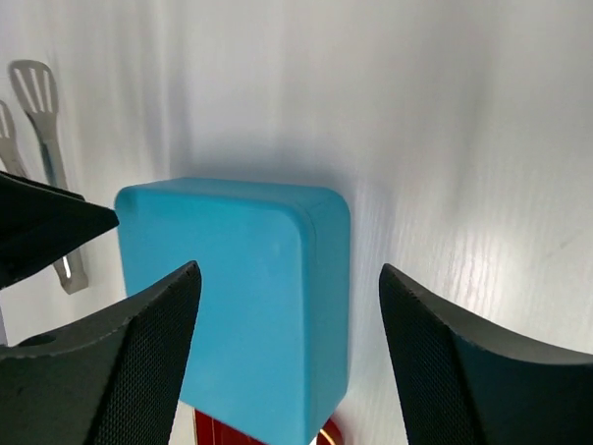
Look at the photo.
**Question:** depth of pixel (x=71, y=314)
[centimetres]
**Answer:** The z-distance from the camera to pixel (x=71, y=314) is 53.1 cm.

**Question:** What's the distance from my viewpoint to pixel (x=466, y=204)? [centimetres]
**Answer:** Along the camera's viewing axis, pixel (x=466, y=204) is 23.1 cm out.

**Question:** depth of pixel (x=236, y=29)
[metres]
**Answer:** Pixel (x=236, y=29) has a depth from the camera of 0.288 m.

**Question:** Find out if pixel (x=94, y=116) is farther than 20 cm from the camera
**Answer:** yes

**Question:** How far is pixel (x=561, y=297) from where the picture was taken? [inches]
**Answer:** The distance from the camera to pixel (x=561, y=297) is 8.5 in.

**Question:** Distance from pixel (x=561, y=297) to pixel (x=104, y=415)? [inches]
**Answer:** As the crow flies, pixel (x=104, y=415) to pixel (x=561, y=297) is 9.3 in.

